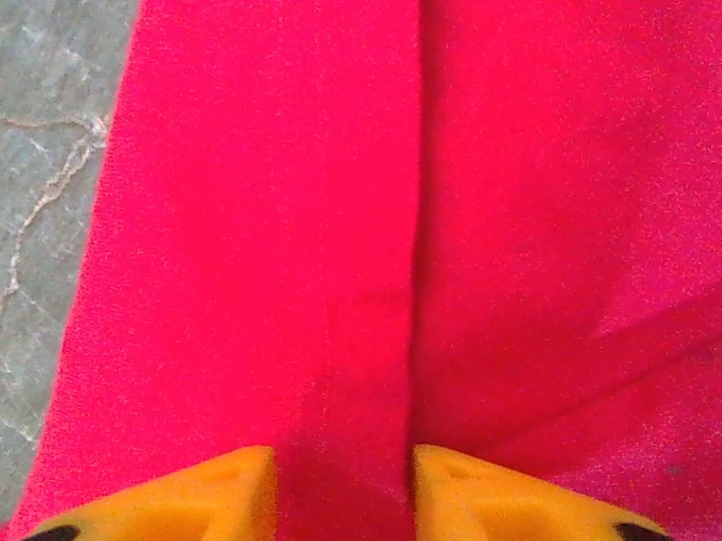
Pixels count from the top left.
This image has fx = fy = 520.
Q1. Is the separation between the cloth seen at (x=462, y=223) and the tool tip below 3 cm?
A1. no

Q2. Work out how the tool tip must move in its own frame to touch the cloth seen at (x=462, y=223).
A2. 1.9 cm right, 4.3 cm up and 1.1 cm forward

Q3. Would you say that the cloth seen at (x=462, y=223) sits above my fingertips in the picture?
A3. yes

